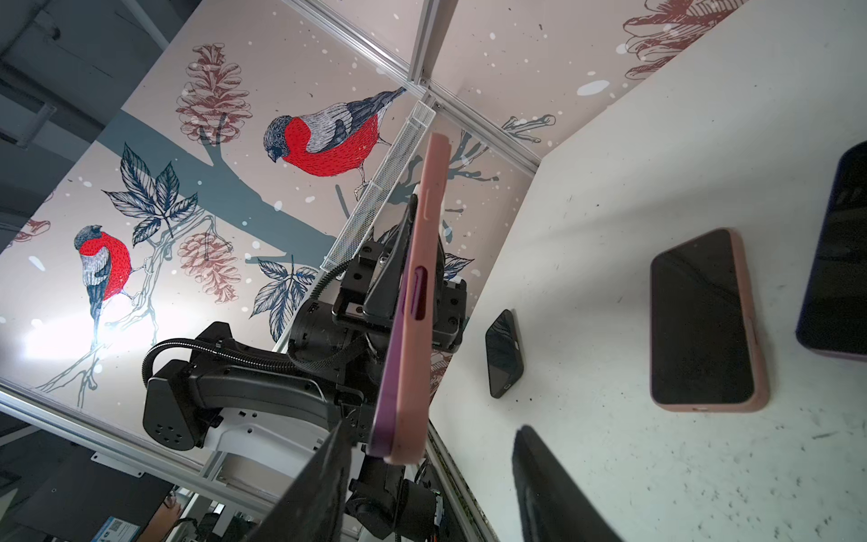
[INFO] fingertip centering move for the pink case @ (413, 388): 0.2 inches left, 0.3 inches up
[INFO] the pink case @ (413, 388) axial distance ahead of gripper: 0.4 inches
